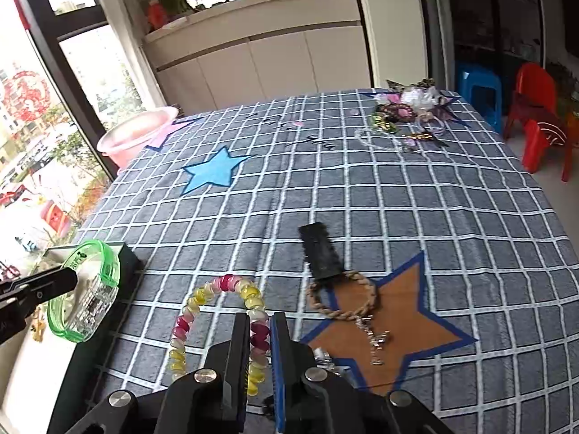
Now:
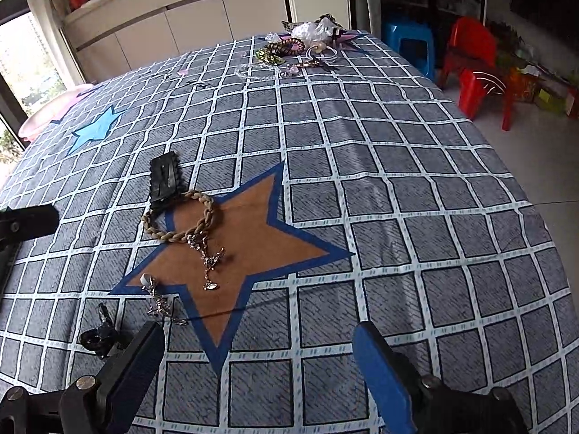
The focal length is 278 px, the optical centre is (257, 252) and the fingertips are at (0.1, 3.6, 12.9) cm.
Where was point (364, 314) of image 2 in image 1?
[480, 386]
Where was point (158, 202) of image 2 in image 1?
[323, 279]
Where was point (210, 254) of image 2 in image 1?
[375, 335]
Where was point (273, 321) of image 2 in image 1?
[423, 391]
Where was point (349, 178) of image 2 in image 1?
[473, 273]
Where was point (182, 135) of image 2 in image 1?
[324, 204]
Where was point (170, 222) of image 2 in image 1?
[332, 299]
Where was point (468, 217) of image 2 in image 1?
[548, 309]
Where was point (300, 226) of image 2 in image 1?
[441, 314]
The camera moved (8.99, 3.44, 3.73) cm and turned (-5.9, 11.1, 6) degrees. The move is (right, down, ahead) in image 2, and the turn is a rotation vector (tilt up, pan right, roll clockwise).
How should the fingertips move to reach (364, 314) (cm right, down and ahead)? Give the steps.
In image 1: (480, 386)
Lens distortion: too large to triangulate
Estimated depth ≈ 14.5 cm
Right of the camera ≈ 6.0 cm
Down from the camera ≈ 3.5 cm
From the fingertips = (right, down, depth) - fingertips = (6.0, 3.5, 14.5) - (0.1, 3.6, 12.9) = (5.9, -0.1, 1.6) cm
Between the fingers? no
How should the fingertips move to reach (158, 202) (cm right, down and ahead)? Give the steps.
In image 1: (323, 279)
Lens distortion: small
With the camera's turn undone = (323, 279) rotated by (5.9, -11.1, -6) degrees = (269, 246)
Shift in x = 269 - 158 = 111 px
Pixels from centre = 269 - 257 = 12 px
Depth = (focal length * move right - pixels from centre * move ahead) / shift = (278 * 8.99 - 12 * 3.73) / 111 = (2499.22 - 44.76) / 111 = 2454.46 / 111 = 22.1 cm
Right of the camera ≈ -8.3 cm
Down from the camera ≈ -4.2 cm
From the fingertips = (right, down, depth) - fingertips = (-8.3, -4.2, 22.1) - (0.1, 3.6, 12.9) = (-8.4, -7.8, 9.2) cm
Between the fingers? no
